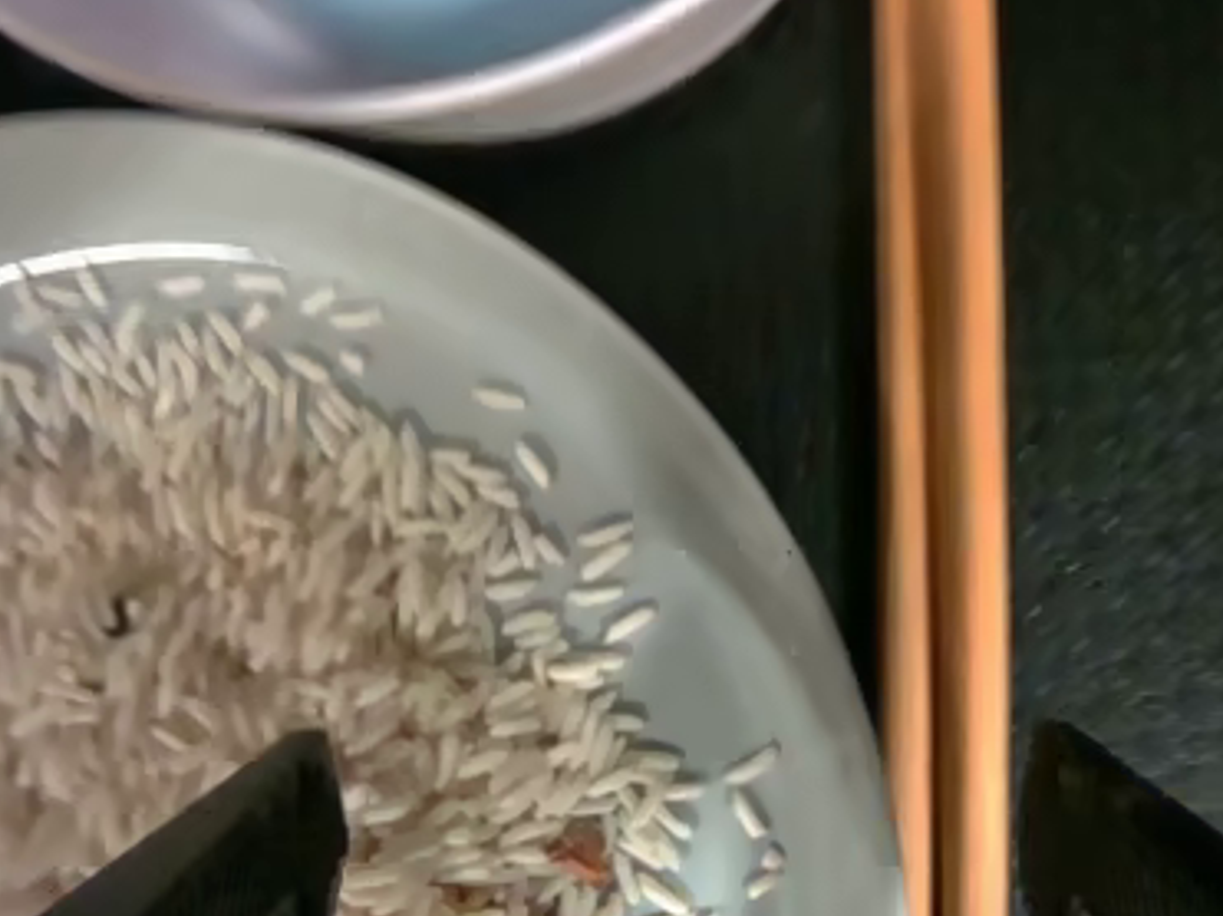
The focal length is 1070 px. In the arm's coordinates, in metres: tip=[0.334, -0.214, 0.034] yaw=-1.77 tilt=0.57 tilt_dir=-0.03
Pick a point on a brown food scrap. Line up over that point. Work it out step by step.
Brown food scrap: pixel (578, 855)
Going straight down, the gripper lands at: (713, 712)
Error right in the picture: about -0.016 m
Error up in the picture: about -0.017 m
Picture right, in the arm's axes = (cos(yaw), sin(yaw)) = (cos(-1.77), sin(-1.77)) = (-0.198, -0.980)
Picture up, in the arm's axes = (-sin(yaw), cos(yaw)) = (0.980, -0.198)
Move = error right * picture right + error up * picture up = -0.016 * (-0.198, -0.980) + (-0.017) * (0.980, -0.198) = (-0.013, 0.019) m
New position = tip + move = (0.334, -0.214) + (-0.013, 0.019) = (0.321, -0.195) m
Length of the move = sqrt((-0.013)^2 + 0.019^2) = 0.023 m
Lined up already (within 0.02 m)? 0.023 >= 0.02, so no
